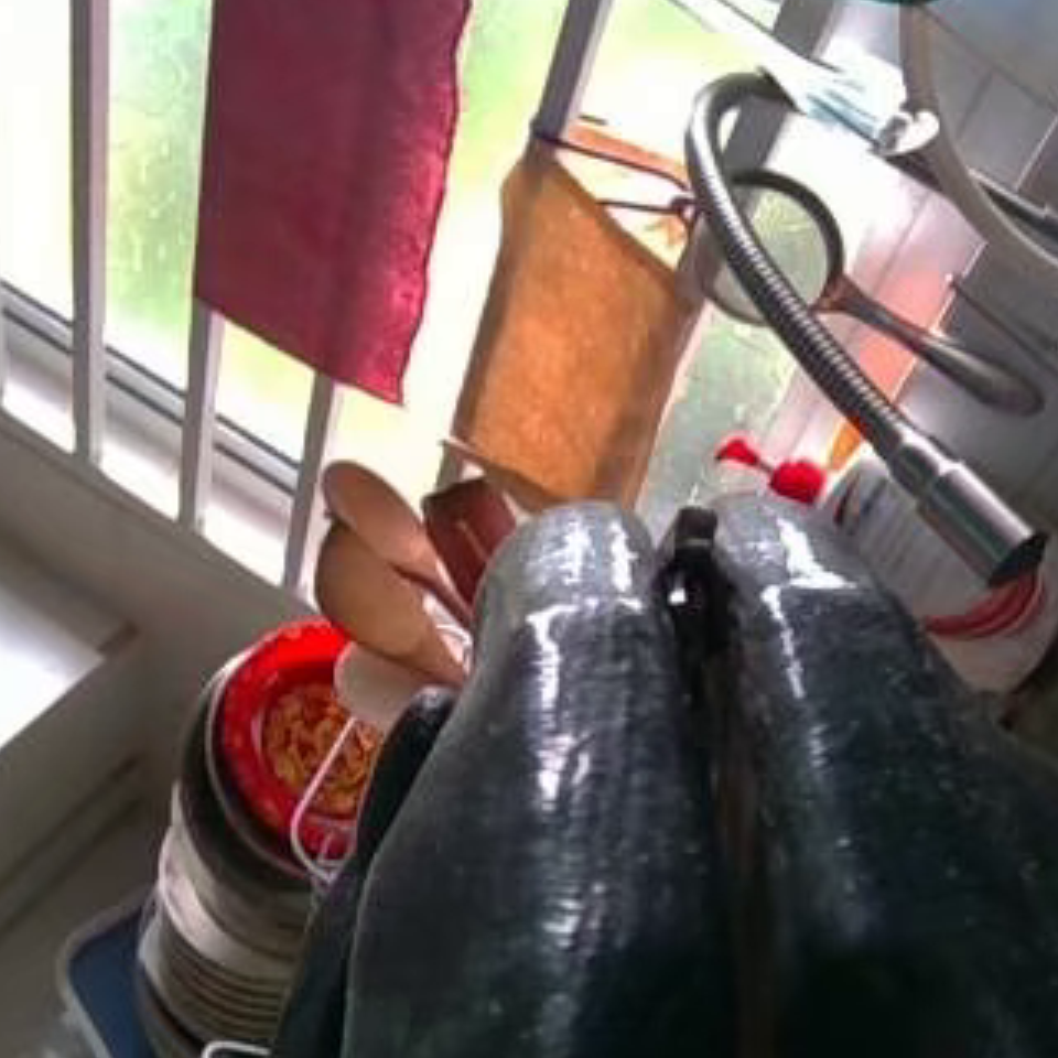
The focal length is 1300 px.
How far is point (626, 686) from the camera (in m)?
0.07
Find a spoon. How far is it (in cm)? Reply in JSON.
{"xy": [365, 500], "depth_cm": 79.1}
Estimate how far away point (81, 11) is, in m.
0.81
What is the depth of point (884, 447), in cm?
38.5
